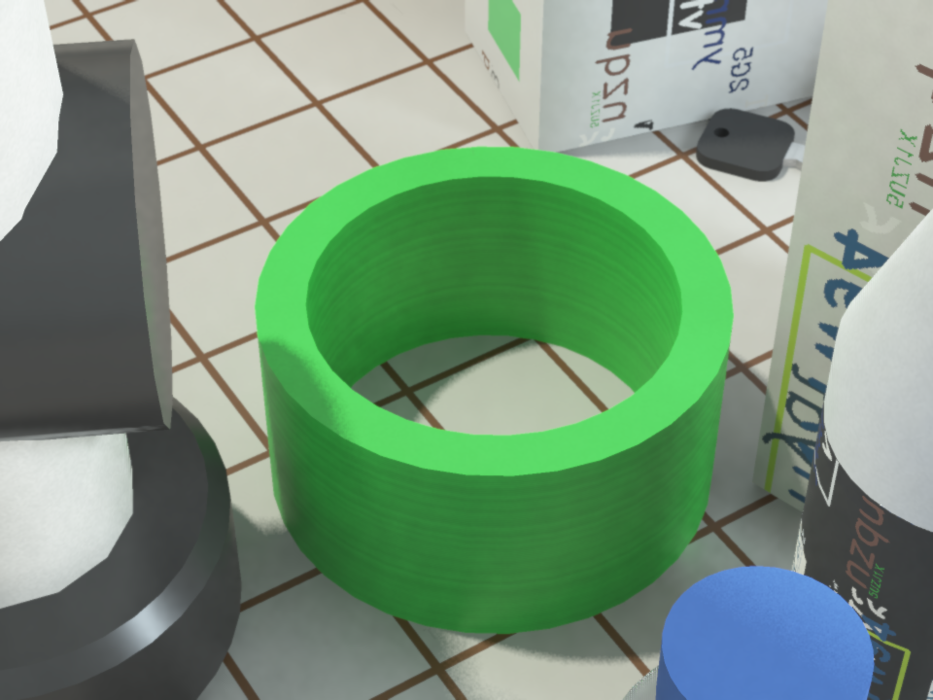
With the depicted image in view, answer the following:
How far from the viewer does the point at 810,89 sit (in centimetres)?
52.1

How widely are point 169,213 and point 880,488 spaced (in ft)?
0.78

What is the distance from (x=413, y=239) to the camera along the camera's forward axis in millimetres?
432

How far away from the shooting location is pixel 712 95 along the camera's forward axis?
510 mm

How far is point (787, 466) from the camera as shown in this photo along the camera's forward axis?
16.33 inches

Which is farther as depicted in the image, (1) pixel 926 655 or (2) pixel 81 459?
(2) pixel 81 459

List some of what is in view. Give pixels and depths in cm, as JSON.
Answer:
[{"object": "key", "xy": [748, 145], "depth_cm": 50.3}]

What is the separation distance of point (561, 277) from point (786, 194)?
0.273 feet

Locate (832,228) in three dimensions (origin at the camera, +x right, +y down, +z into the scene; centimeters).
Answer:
(6.8, -2.3, 36.7)

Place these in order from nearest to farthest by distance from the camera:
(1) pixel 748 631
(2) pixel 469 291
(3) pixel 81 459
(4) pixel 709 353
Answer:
(1) pixel 748 631 < (3) pixel 81 459 < (4) pixel 709 353 < (2) pixel 469 291

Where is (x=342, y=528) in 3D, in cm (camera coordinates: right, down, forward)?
(-2.5, 3.5, 39.1)

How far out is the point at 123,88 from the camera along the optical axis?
0.31m

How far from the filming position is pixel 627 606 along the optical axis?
40.3 cm

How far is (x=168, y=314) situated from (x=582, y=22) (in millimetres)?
163

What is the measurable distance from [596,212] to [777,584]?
15.0 centimetres

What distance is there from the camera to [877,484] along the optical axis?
304 mm

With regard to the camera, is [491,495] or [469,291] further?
[469,291]

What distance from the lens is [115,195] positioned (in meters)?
0.30
